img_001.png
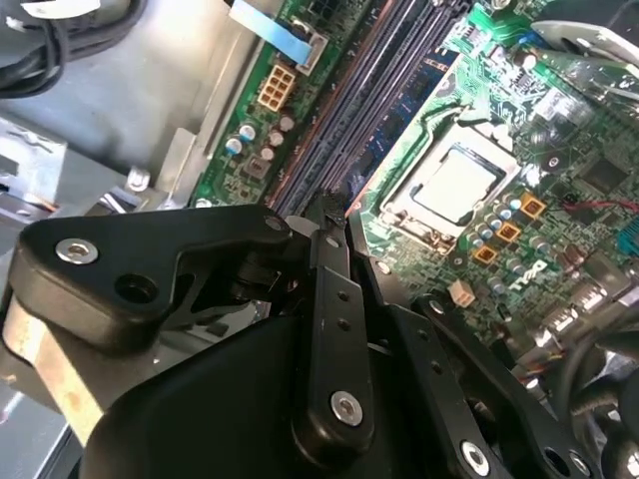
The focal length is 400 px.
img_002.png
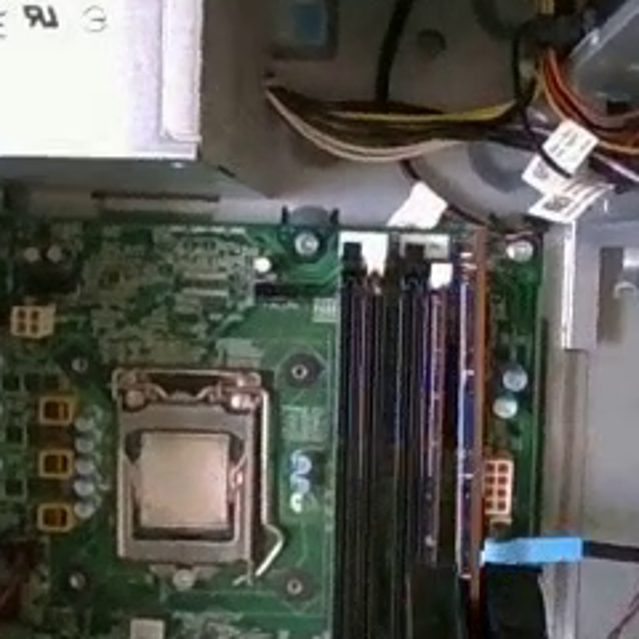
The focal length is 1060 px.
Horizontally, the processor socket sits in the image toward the left.
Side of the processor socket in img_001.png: right.
